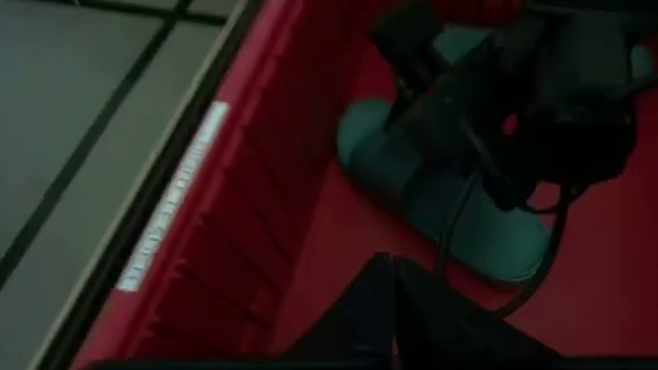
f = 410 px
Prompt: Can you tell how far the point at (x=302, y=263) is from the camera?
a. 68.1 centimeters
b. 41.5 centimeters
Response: b

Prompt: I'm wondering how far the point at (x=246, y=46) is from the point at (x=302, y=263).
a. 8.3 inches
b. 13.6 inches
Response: a

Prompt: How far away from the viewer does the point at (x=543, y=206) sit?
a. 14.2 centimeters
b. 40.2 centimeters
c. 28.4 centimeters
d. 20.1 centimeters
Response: b

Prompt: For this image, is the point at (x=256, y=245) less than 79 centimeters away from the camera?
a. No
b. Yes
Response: b

